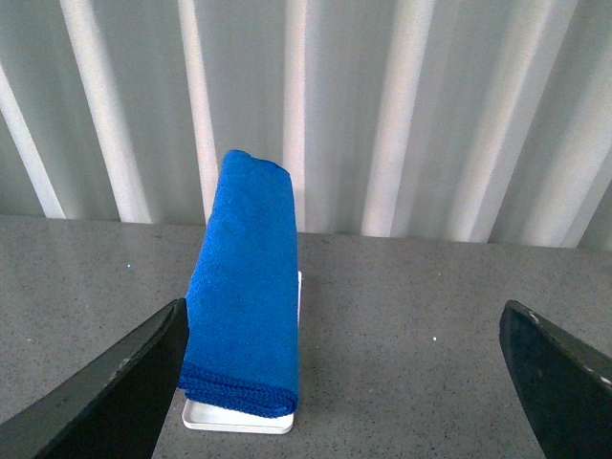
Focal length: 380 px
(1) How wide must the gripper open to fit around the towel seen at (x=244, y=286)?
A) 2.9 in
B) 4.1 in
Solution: B)
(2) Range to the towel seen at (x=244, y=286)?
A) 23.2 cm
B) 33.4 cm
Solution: B)
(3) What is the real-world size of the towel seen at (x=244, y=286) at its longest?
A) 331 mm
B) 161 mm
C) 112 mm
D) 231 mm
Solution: A)
